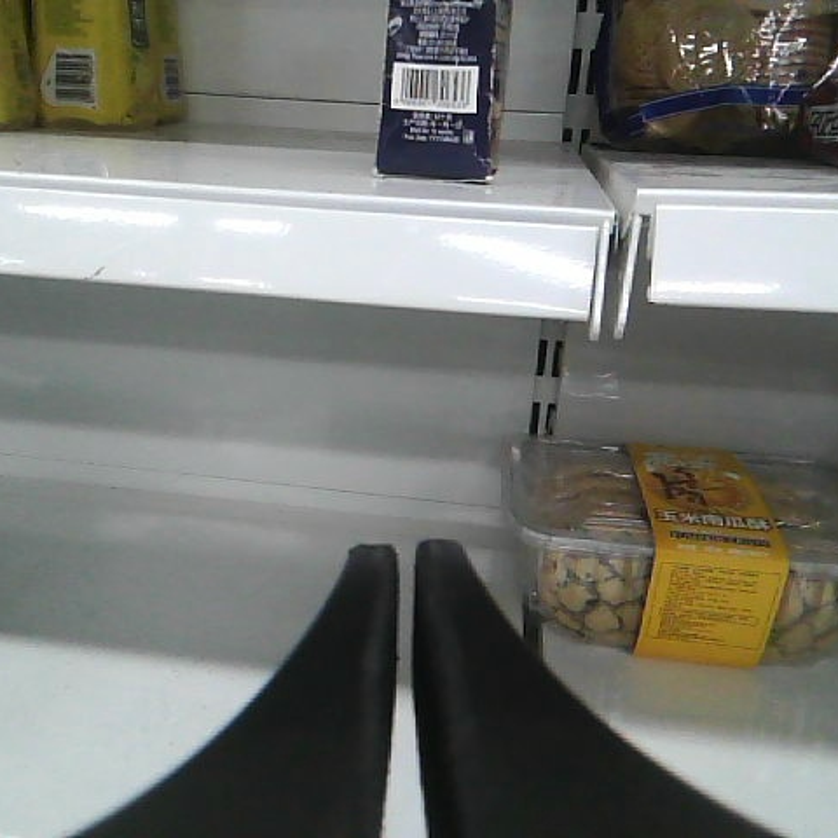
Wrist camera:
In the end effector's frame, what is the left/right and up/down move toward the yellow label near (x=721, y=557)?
Right: 0.183 meters, down: 0.193 meters
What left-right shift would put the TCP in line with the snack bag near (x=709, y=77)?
Right: 0.166 meters
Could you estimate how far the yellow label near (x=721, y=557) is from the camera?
0.488 meters
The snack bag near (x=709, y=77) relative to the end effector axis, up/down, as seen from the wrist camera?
Up: 0.058 meters
